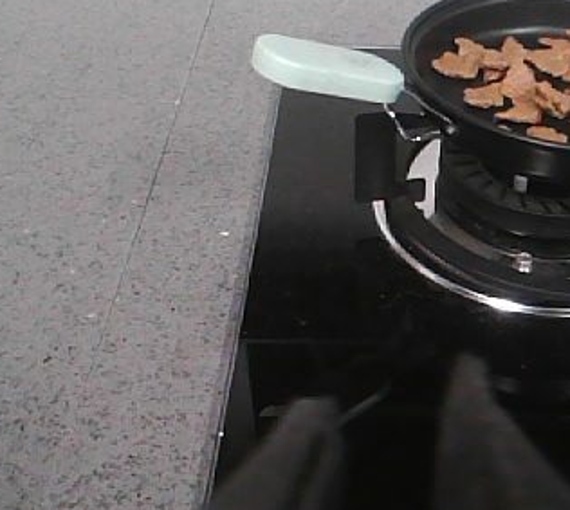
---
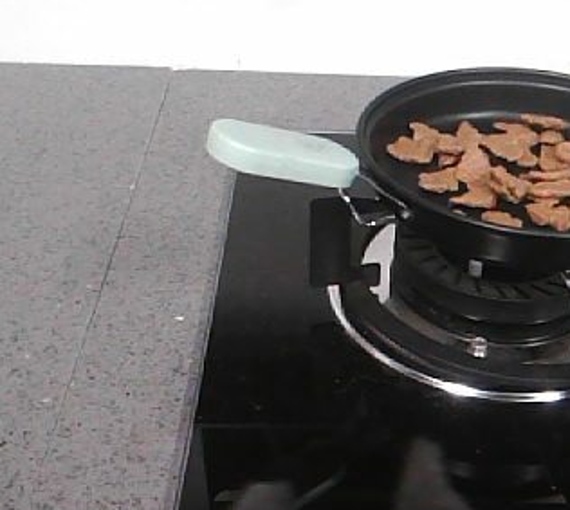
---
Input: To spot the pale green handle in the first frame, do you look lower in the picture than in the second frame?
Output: No
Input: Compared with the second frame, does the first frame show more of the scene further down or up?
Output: Down
